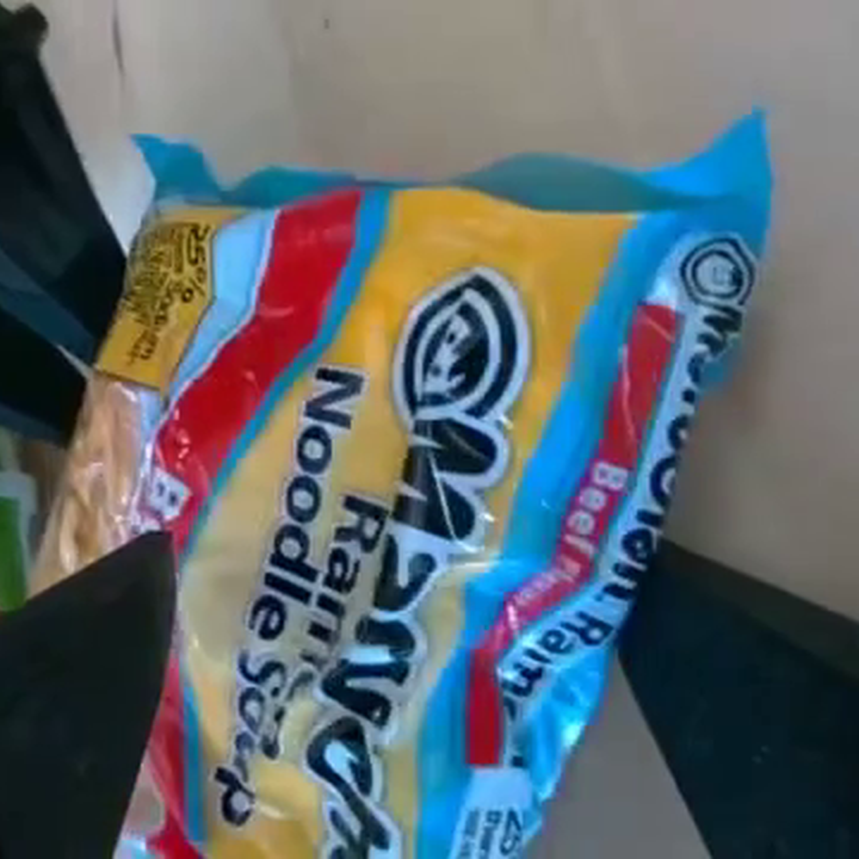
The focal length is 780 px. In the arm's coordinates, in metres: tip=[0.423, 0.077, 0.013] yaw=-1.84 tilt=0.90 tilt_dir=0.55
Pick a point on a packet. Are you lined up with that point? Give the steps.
Packet: pixel (428, 480)
Spot straight below the gripper: (407, 561)
Gap right in the picture ≈ 0.012 m
Gap up in the picture ≈ 0.010 m
Picture right, in the arm's axes = (cos(yaw), sin(yaw)) = (cos(-1.84), sin(-1.84)) = (-0.266, -0.964)
Picture up, in the arm's axes = (-sin(yaw), cos(yaw)) = (0.964, -0.266)
Move = gap right · picture right + gap up · picture up = 0.012 · (-0.266, -0.964) + 0.010 · (0.964, -0.266) = (0.006, -0.014) m
Target = tip + move = (0.423, 0.077) + (0.006, -0.014) = (0.429, 0.063) m
Length of the move = √(0.006² + (-0.014)²) = 0.015 m
Lined up (within 0.02 m)? 0.015 < 0.02, so yes
